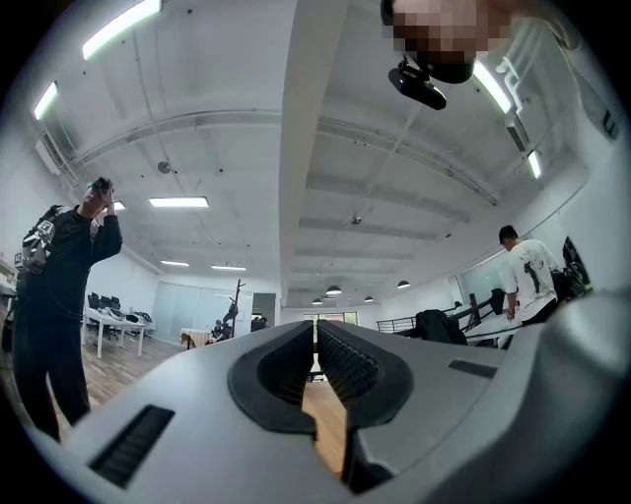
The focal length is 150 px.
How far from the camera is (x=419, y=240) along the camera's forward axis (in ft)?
16.764

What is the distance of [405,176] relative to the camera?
267.0 centimetres

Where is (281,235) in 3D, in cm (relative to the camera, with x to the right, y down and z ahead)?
(-42.2, -18.3, 180.6)

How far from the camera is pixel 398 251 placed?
19.149 ft

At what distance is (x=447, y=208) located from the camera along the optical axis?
347.2 cm

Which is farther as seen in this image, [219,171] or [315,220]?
[315,220]

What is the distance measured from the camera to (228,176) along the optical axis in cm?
251.5

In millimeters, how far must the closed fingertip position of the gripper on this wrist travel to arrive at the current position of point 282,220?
1518

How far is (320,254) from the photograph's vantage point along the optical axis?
5372 mm

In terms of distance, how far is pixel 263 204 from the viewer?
129.80 inches

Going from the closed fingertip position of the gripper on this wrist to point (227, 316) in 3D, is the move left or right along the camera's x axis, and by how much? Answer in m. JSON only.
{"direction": "left", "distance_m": 1.080}

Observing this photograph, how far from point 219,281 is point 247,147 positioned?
17.518ft

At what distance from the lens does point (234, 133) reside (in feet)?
5.907

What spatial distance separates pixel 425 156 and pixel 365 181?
1249 mm

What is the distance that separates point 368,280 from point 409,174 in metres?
6.038

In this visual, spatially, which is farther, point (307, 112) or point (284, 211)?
point (284, 211)

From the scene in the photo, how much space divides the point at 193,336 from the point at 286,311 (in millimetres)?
4382

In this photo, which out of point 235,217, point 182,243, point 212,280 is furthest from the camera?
point 212,280

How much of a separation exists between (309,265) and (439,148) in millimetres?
5504

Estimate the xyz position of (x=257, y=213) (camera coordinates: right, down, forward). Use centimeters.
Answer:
(-145.1, -94.3, 354.1)

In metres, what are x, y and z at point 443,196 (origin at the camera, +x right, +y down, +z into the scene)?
(3.363, -1.433, 3.085)

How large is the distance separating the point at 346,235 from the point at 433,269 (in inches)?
196.05

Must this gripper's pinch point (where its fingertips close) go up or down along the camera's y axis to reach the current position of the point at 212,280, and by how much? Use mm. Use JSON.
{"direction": "down", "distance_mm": 1176}

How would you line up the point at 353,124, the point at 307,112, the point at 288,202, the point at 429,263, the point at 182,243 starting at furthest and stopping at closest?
1. the point at 429,263
2. the point at 182,243
3. the point at 353,124
4. the point at 288,202
5. the point at 307,112

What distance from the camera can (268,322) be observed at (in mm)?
5533

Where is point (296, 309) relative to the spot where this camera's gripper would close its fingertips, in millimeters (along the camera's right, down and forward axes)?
(-1005, 3013, 7235)
